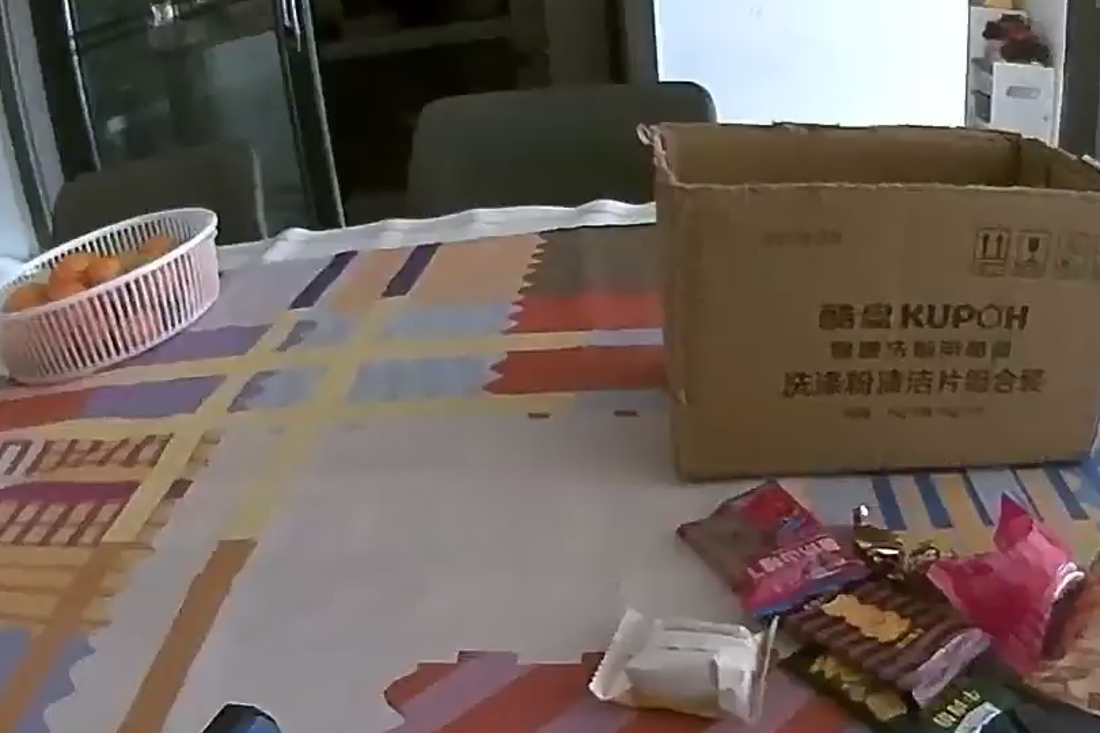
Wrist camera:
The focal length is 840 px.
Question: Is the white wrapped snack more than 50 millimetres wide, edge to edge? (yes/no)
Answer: No

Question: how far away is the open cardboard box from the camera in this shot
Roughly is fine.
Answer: 358 millimetres

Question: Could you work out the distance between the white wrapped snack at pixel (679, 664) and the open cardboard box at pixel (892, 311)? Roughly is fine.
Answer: 186 millimetres

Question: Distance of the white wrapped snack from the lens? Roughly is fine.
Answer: 288 millimetres

